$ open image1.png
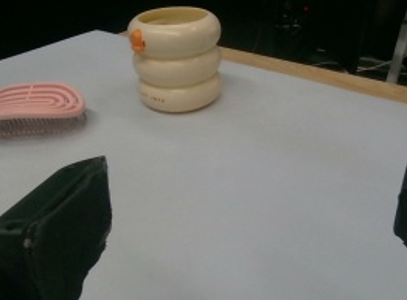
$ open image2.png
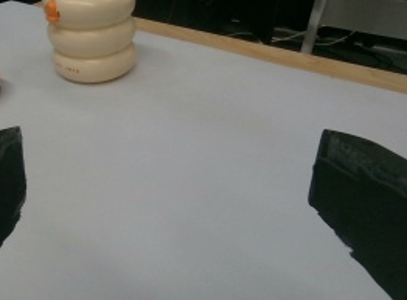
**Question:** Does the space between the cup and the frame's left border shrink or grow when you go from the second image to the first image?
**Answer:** grow

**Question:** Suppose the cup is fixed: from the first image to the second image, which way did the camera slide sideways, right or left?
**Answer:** right

